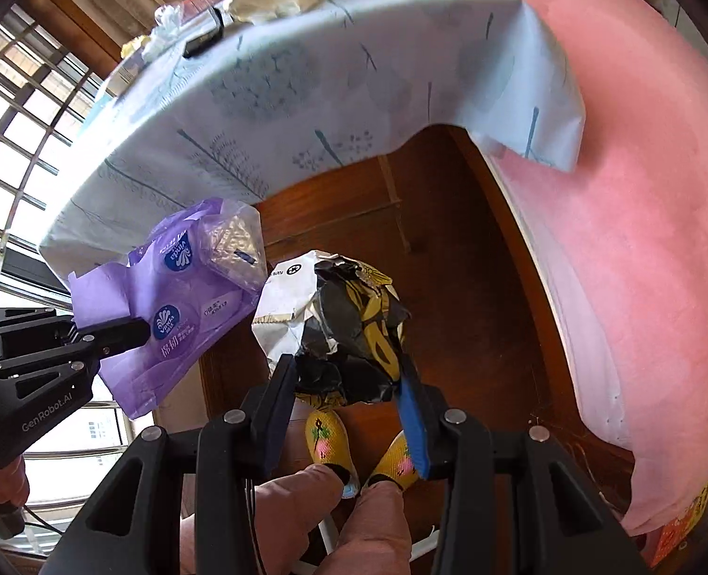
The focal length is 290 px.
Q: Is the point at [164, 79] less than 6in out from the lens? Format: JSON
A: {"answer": false}
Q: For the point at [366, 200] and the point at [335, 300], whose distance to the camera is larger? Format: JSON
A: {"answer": "point at [366, 200]"}
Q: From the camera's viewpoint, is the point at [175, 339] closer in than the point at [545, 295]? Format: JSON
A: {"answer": true}
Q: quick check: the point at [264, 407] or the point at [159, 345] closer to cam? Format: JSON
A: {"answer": "point at [264, 407]"}
